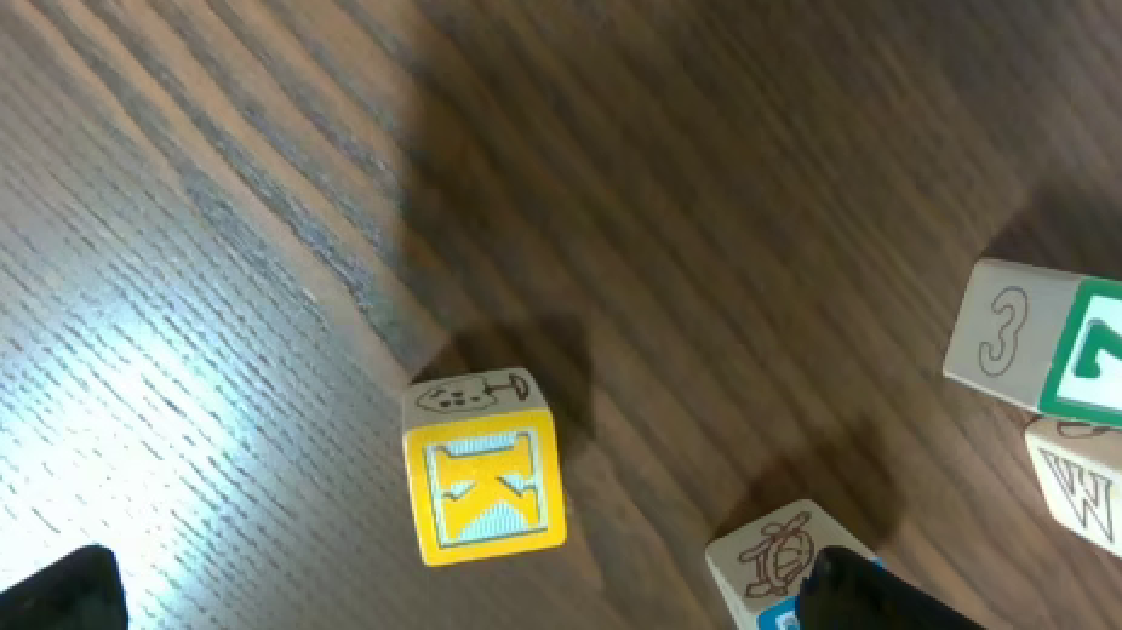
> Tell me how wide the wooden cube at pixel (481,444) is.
0.030m
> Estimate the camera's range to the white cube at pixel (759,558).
0.183m
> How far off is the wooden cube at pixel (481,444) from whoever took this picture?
0.154m
